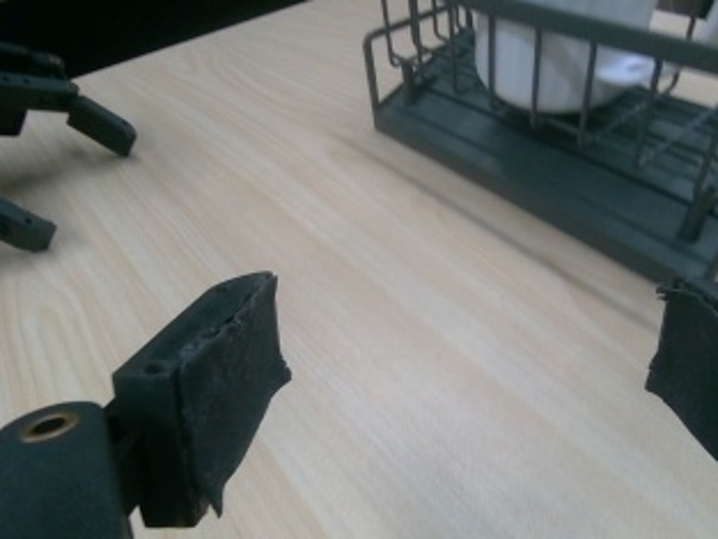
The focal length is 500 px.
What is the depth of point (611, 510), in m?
0.159
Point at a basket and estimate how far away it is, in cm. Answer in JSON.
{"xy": [652, 173], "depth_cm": 24.1}
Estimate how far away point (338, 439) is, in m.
0.183
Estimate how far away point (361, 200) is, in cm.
28.4
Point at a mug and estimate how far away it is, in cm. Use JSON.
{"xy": [613, 74], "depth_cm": 21.8}
